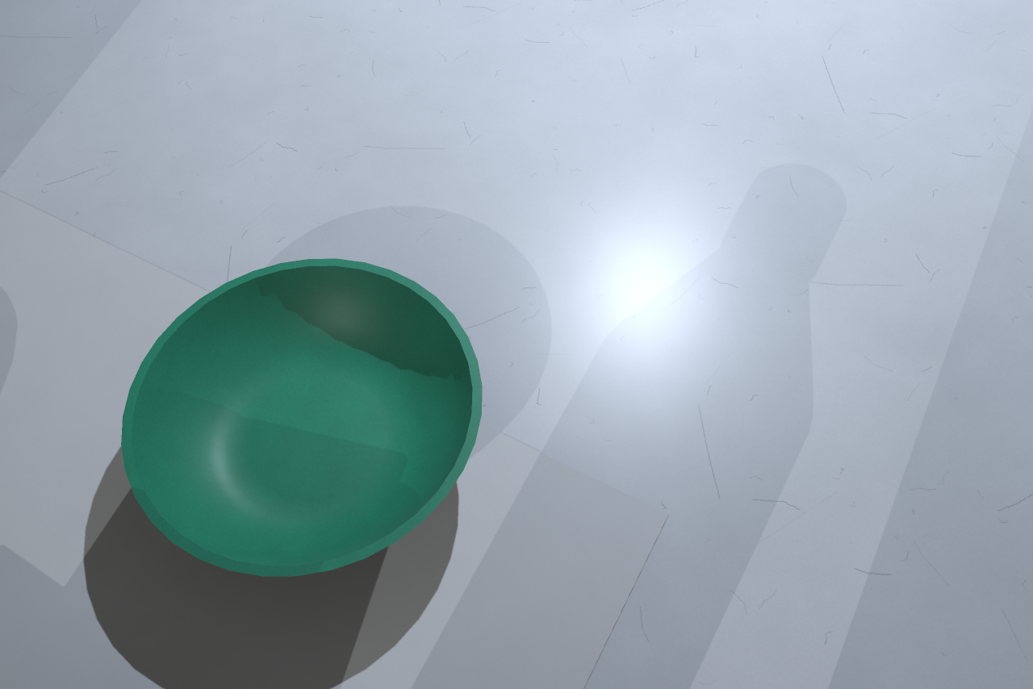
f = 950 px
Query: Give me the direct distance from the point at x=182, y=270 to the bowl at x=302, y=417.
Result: 3.2 inches.
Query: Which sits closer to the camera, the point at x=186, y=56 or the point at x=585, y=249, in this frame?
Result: The point at x=585, y=249.
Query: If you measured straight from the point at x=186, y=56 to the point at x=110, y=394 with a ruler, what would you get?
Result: 6.5 inches.
